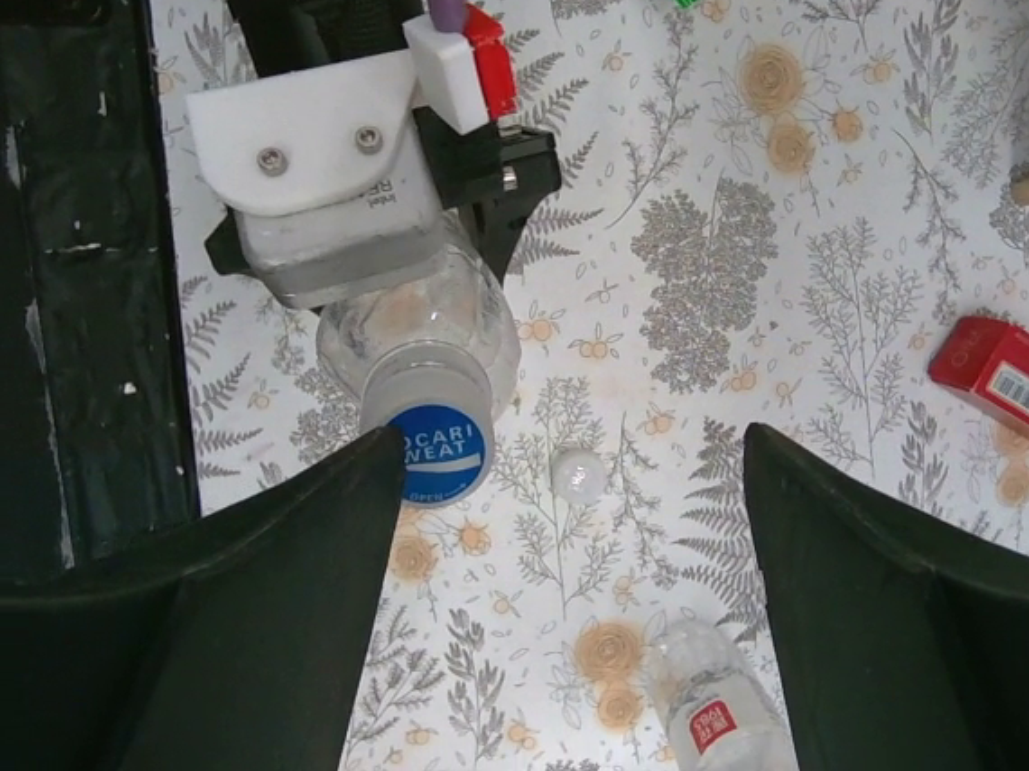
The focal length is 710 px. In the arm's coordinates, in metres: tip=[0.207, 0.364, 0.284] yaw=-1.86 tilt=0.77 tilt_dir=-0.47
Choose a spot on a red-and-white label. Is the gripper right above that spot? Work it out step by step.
Red-and-white label: pixel (712, 721)
Spot straight below the gripper: (499, 330)
Offset right in the image: about 0.102 m
Offset up in the image: about -0.198 m
Image right, in the arm's axes = (cos(yaw), sin(yaw)) = (cos(-1.86), sin(-1.86)) = (-0.285, -0.958)
Image up, in the arm's axes = (-sin(yaw), cos(yaw)) = (0.958, -0.285)
Move = offset right * image right + offset up * image up = 0.102 * (-0.285, -0.958) + (-0.198) * (0.958, -0.285) = (-0.219, -0.041) m
Target = tip + move = (0.207, 0.364) + (-0.219, -0.041) = (-0.012, 0.323) m
Length of the move = sqrt((-0.219)^2 + (-0.041)^2) = 0.223 m
Lined up (within 0.02 m)? 0.223 >= 0.02, so no
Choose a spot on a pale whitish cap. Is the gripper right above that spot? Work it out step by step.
Pale whitish cap: pixel (580, 477)
Spot straight below the gripper: (499, 330)
Offset right in the image: about 0.046 m
Offset up in the image: about -0.089 m
Image right, in the arm's axes = (cos(yaw), sin(yaw)) = (cos(-1.86), sin(-1.86)) = (-0.285, -0.958)
Image up, in the arm's axes = (-sin(yaw), cos(yaw)) = (0.958, -0.285)
Move = offset right * image right + offset up * image up = 0.046 * (-0.285, -0.958) + (-0.089) * (0.958, -0.285) = (-0.098, -0.019) m
Target = tip + move = (0.207, 0.364) + (-0.098, -0.019) = (0.109, 0.345) m
Length of the move = sqrt((-0.098)^2 + (-0.019)^2) = 0.100 m
Lined up (within 0.02 m)? 0.100 >= 0.02, so no
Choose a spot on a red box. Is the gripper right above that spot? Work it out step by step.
Red box: pixel (988, 360)
Spot straight below the gripper: (499, 330)
Offset right in the image: about 0.287 m
Offset up in the image: about -0.019 m
Image right, in the arm's axes = (cos(yaw), sin(yaw)) = (cos(-1.86), sin(-1.86)) = (-0.285, -0.958)
Image up, in the arm's axes = (-sin(yaw), cos(yaw)) = (0.958, -0.285)
Move = offset right * image right + offset up * image up = 0.287 * (-0.285, -0.958) + (-0.019) * (0.958, -0.285) = (-0.100, -0.270) m
Target = tip + move = (0.207, 0.364) + (-0.100, -0.270) = (0.107, 0.094) m
Length of the move = sqrt((-0.100)^2 + (-0.270)^2) = 0.288 m
Lined up (within 0.02 m)? 0.288 >= 0.02, so no
